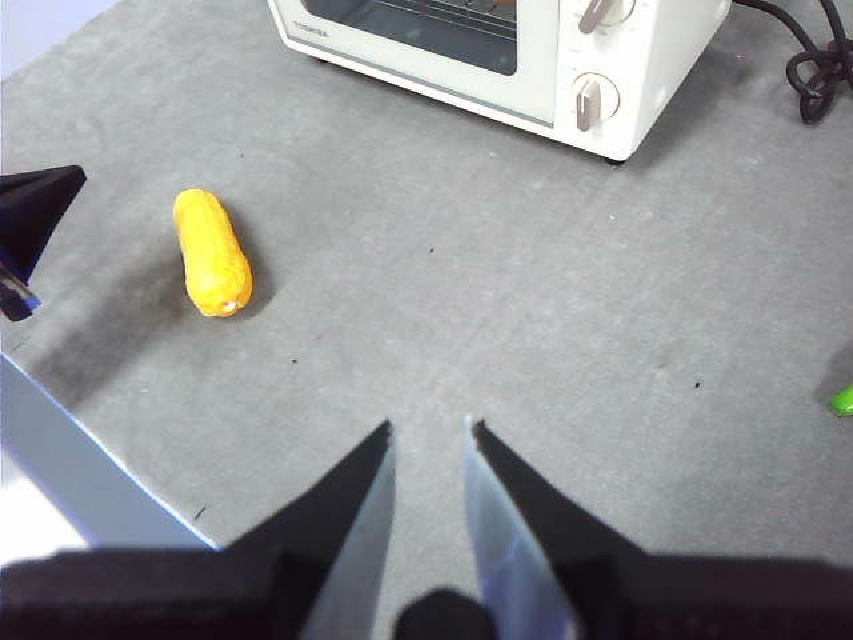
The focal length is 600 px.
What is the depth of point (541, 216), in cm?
47.7
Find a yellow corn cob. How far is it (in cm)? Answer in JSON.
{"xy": [211, 252], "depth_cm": 44.5}
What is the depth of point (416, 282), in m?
0.46
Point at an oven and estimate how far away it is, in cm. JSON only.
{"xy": [627, 55], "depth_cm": 38.7}
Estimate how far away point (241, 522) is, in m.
0.38
